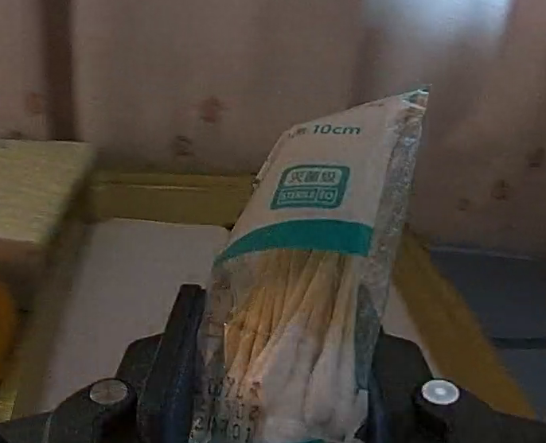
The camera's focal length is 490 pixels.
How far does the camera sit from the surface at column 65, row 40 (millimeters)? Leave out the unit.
301
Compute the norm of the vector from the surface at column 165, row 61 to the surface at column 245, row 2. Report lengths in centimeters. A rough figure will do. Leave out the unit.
7
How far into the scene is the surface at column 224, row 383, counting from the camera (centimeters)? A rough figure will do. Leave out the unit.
9
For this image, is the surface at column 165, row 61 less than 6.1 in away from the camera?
no
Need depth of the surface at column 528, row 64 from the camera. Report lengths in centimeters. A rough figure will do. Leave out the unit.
28
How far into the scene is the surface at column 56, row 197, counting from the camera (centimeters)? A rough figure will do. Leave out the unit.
26
